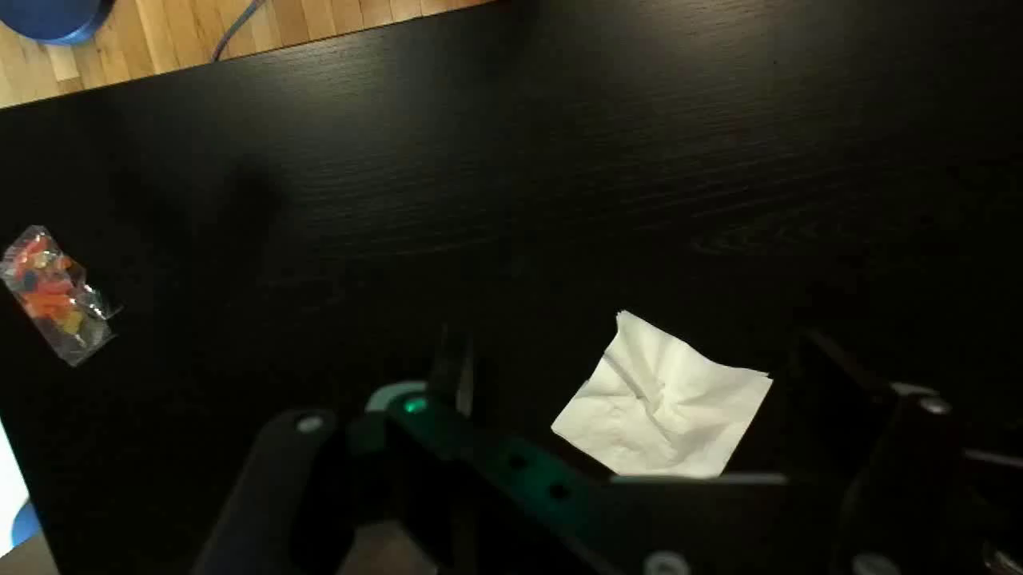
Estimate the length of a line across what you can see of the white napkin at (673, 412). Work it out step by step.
Physical size ≈ 15.5 cm
Edges: (595, 368), (734, 448)
Apparent size = sqrt((734 - 595)^2 + (448 - 368)^2) = 160 px
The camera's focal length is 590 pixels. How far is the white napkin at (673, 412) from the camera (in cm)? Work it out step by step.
Depth = focal length * physical size / apparent size = 590 * 15.5 / 160 = 57.2 cm
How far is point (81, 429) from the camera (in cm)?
68.7
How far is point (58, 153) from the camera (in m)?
0.607
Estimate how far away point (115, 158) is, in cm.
60.0
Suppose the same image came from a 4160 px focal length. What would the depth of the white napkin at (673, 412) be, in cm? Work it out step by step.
Depth = focal length * physical size / apparent size = 4160 * 15.5 / 160 = 403.0 cm
